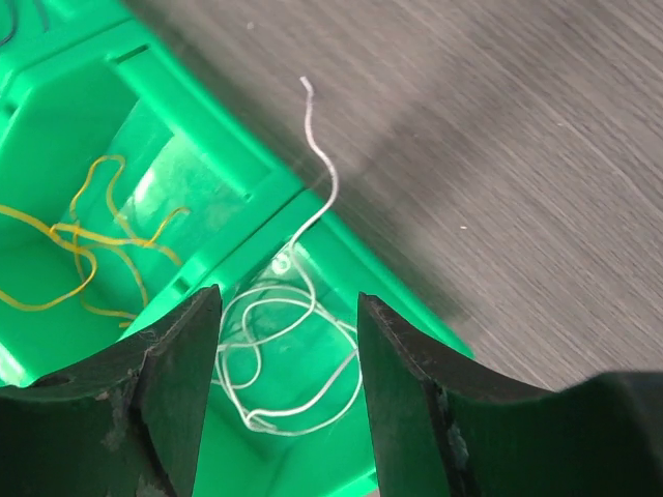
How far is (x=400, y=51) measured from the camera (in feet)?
0.732

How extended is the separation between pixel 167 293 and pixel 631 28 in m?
0.232

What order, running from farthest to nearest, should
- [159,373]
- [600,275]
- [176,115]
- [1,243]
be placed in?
[1,243], [600,275], [176,115], [159,373]

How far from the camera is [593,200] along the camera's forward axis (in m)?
0.224

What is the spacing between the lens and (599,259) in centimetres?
23.1

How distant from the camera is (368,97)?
0.232 m

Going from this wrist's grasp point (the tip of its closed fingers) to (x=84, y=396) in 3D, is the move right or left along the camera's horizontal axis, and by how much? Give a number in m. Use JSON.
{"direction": "left", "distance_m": 0.017}

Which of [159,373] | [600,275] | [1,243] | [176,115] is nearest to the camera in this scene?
[159,373]

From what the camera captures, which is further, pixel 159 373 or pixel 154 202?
pixel 154 202

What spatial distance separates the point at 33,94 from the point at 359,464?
22.0 centimetres

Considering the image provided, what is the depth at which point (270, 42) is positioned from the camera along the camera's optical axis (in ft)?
0.769

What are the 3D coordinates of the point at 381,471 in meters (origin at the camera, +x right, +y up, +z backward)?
(0.012, -0.052, -0.105)

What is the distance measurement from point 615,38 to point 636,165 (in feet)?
0.186

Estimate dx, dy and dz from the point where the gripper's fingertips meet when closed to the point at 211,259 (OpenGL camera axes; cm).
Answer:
(-3.6, 1.3, -3.9)

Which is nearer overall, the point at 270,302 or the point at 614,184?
the point at 614,184

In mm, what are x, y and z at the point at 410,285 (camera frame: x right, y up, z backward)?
(43, -21, -255)

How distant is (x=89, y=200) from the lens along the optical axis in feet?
0.919

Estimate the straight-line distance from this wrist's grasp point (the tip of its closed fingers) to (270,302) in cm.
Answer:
12.9

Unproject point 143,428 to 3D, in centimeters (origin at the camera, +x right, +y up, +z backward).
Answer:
(-3.1, -3.0, -7.1)

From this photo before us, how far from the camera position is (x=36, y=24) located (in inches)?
9.94

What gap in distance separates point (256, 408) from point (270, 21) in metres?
0.238

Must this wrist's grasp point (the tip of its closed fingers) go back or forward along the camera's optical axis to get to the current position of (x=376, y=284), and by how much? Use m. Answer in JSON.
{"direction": "forward", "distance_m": 0.071}

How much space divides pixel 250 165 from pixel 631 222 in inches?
7.23

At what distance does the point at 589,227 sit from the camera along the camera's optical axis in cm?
22.7

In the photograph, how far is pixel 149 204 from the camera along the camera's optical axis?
27.2 centimetres

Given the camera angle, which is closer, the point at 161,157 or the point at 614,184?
the point at 614,184

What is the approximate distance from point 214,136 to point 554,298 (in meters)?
0.191
